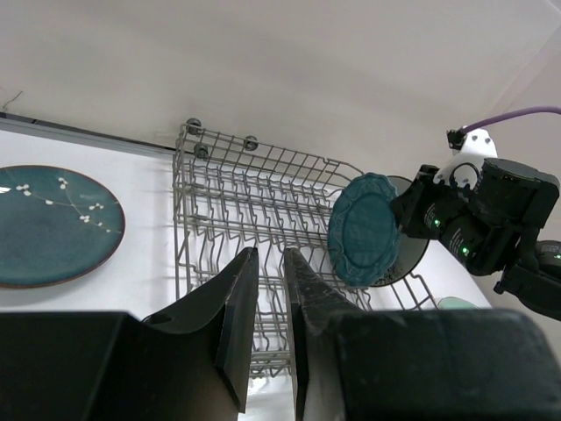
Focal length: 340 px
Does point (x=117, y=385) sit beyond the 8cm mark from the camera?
no

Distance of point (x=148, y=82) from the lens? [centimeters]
approximately 60.7cm

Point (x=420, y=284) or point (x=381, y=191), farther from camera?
point (x=420, y=284)

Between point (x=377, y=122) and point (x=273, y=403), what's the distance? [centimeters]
approximately 63.5cm

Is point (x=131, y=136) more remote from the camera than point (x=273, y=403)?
yes

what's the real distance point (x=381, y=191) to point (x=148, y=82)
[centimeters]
approximately 45.5cm

